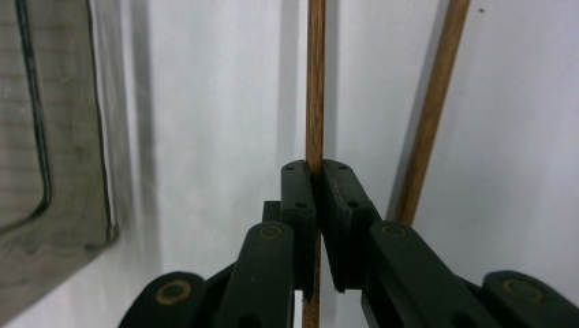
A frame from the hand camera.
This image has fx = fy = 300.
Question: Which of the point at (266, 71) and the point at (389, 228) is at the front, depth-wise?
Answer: point at (389, 228)

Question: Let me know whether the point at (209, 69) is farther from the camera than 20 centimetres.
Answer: no

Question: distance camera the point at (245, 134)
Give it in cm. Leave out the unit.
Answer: 12.6

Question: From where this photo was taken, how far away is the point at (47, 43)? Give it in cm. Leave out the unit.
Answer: 10.0

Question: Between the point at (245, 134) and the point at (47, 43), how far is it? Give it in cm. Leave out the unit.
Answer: 7.4

